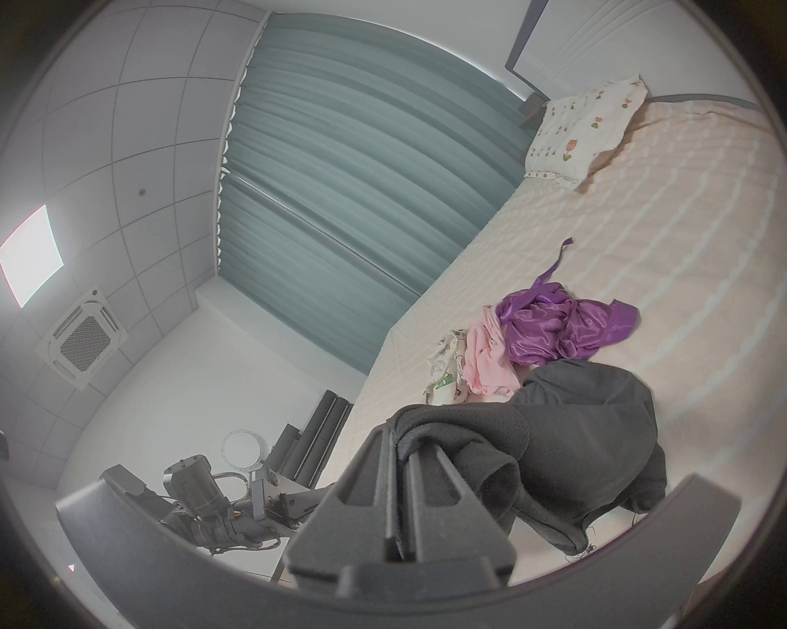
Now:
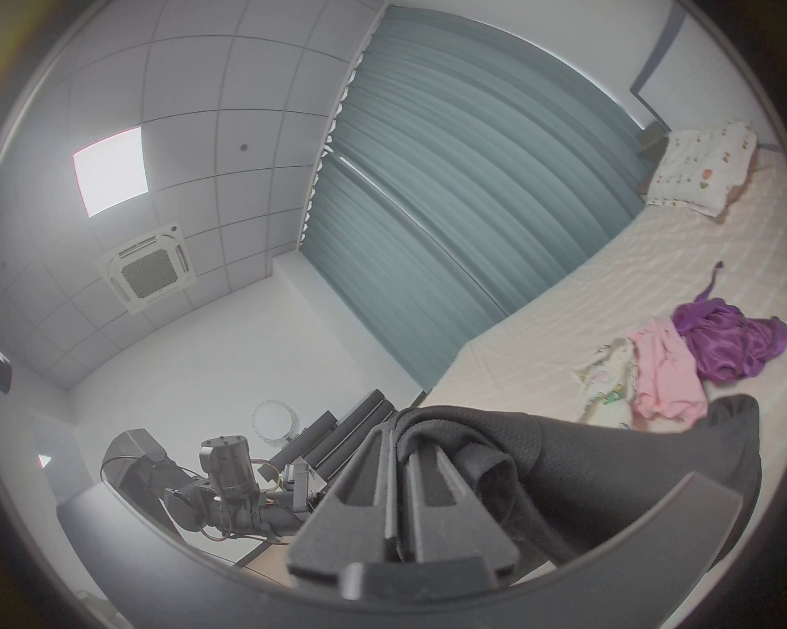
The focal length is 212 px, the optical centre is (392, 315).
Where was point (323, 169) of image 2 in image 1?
[223, 191]
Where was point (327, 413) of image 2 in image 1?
[288, 426]
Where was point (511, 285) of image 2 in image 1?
[420, 270]
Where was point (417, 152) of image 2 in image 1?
[307, 162]
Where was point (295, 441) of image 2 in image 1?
[267, 461]
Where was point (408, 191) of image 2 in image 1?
[306, 201]
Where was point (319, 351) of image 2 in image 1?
[263, 369]
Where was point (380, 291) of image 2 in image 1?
[305, 299]
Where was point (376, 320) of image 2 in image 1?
[309, 326]
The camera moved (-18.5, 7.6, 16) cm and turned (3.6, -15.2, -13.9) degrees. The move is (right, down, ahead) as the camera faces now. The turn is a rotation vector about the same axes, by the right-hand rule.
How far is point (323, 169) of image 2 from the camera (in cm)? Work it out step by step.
In image 1: (223, 191)
Lens distortion: too large to triangulate
Depth ≈ 213.9 cm
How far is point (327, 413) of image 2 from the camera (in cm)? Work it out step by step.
In image 1: (288, 426)
Lens distortion: too large to triangulate
Depth ≈ 216.0 cm
